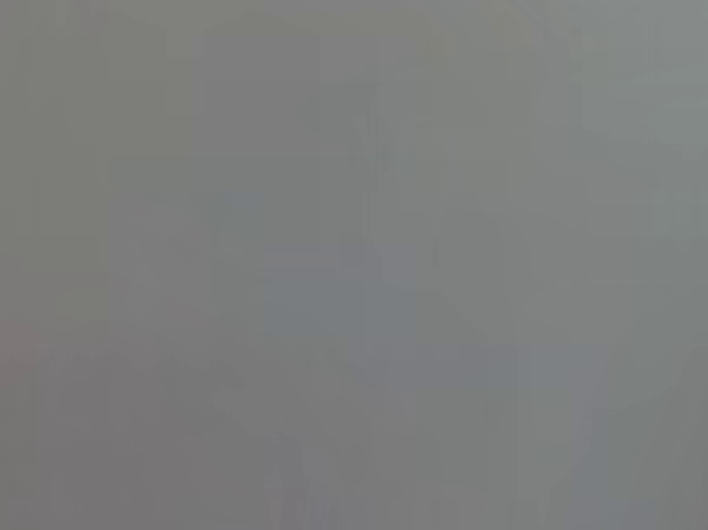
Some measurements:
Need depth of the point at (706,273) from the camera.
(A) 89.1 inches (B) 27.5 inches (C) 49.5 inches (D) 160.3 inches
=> B
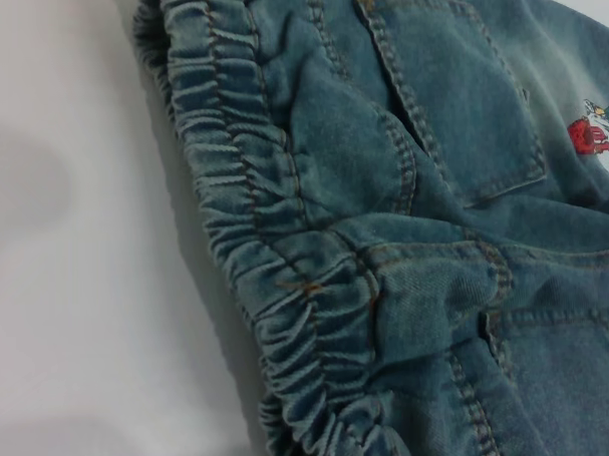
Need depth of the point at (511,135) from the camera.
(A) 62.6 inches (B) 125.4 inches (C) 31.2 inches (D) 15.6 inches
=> D
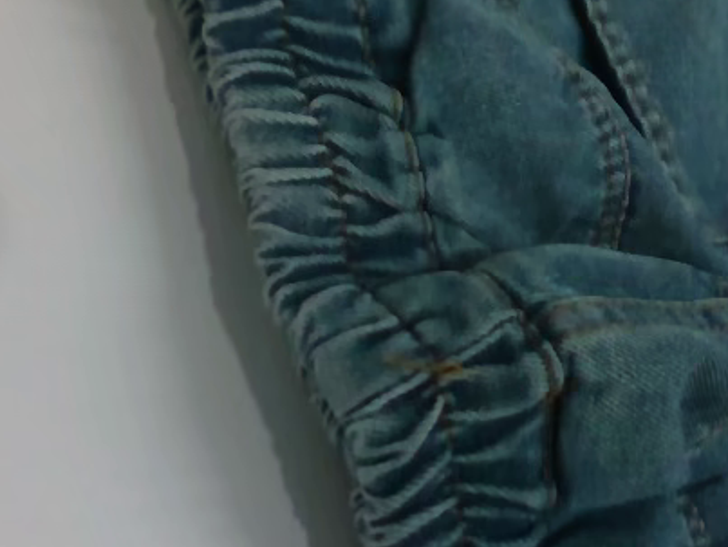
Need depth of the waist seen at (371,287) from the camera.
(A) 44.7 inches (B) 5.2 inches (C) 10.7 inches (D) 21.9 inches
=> C
